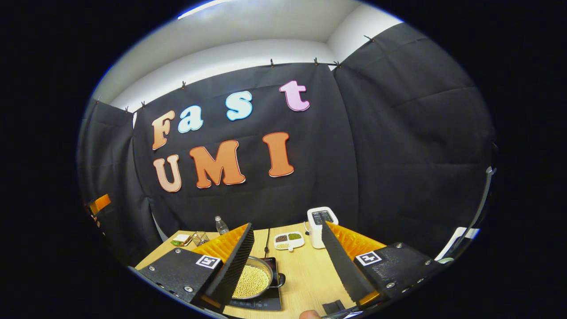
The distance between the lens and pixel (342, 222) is 91 centimeters.
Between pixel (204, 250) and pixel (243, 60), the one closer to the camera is pixel (204, 250).
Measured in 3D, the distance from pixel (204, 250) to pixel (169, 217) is 115 centimeters.
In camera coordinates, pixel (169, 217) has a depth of 75 centimeters.
